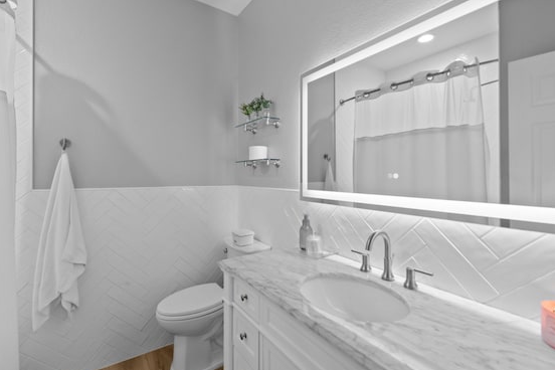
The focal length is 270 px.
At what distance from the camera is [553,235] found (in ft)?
2.34

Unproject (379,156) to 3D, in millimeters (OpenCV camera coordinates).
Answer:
(453, -128, 1177)

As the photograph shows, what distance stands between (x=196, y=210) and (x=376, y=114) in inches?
61.5

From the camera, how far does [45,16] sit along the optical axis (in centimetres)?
165

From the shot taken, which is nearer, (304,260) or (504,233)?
(504,233)

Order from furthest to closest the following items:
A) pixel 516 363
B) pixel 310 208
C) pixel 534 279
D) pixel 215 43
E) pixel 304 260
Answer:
1. pixel 215 43
2. pixel 310 208
3. pixel 304 260
4. pixel 534 279
5. pixel 516 363

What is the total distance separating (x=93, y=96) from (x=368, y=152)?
1.82 metres

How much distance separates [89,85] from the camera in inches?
70.3

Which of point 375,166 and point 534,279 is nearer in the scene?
point 534,279

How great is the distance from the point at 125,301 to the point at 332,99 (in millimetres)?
1930

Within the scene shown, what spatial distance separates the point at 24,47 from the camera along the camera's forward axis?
1585 mm

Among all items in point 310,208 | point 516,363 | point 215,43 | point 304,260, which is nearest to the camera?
point 516,363

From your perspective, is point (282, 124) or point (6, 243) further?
point (282, 124)

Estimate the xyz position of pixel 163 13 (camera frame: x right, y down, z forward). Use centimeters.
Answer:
(-88, -133, 204)

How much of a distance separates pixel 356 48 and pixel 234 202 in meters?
1.54

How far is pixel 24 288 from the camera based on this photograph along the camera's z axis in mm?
1589

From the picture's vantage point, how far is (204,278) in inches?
86.6

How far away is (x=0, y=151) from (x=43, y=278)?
4.30ft

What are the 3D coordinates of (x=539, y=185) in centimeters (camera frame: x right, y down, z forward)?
(72, 0, 73)

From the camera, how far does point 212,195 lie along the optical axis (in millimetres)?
2236

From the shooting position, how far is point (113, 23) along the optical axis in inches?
73.5

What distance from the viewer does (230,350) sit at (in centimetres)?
129

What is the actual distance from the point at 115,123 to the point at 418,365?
2102 mm
